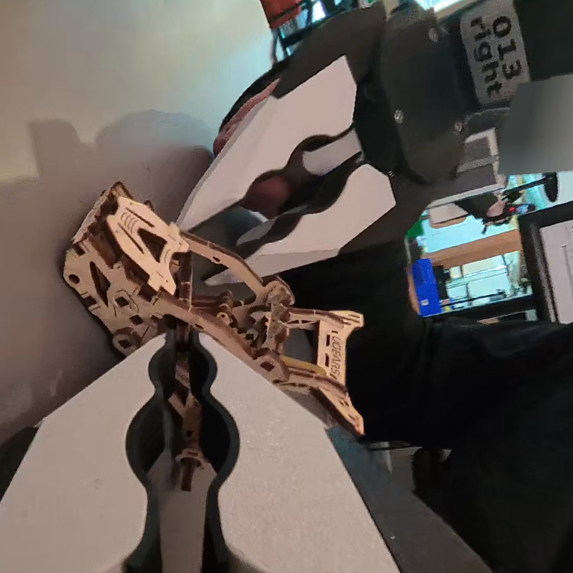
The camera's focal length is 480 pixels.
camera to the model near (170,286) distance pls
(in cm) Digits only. 14.9
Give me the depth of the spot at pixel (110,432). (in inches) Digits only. 3.3
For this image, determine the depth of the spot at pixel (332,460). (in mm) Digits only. 86
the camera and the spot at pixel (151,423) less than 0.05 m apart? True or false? False.
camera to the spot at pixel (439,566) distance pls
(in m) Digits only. 0.068
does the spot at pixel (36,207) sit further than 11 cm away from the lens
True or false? True.
